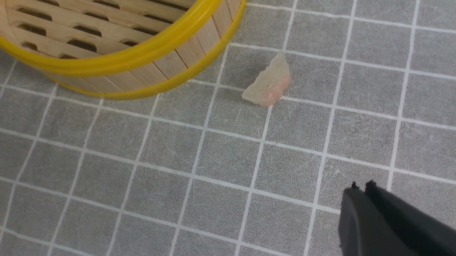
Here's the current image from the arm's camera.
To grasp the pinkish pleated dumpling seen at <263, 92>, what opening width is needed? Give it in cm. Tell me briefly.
Edge to edge, the pinkish pleated dumpling seen at <263, 92> spans 2.4 cm.
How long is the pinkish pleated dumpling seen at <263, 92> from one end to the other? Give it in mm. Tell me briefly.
Lengthwise, the pinkish pleated dumpling seen at <263, 92> comes in at around 42 mm.
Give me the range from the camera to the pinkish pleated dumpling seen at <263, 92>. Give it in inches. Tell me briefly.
Measured from the camera, the pinkish pleated dumpling seen at <263, 92> is 9.8 in away.
